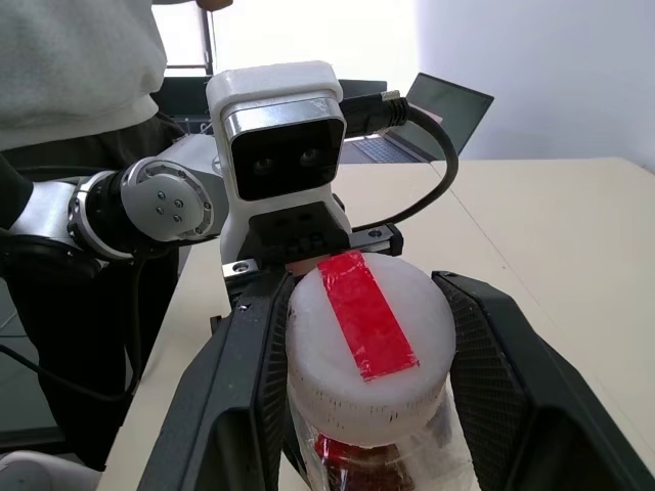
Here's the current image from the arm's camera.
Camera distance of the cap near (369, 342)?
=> Approx. 8.1 centimetres
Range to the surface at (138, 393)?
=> Approx. 32.1 centimetres
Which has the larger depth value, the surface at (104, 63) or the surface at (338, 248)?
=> The surface at (104, 63)
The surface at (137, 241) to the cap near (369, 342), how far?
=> Approx. 23.9 centimetres
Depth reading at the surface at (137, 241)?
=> Approx. 27.6 centimetres
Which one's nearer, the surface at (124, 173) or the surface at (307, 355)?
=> The surface at (307, 355)
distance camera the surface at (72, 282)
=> Approx. 27.8 centimetres
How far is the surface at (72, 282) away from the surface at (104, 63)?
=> Approx. 33.7 centimetres
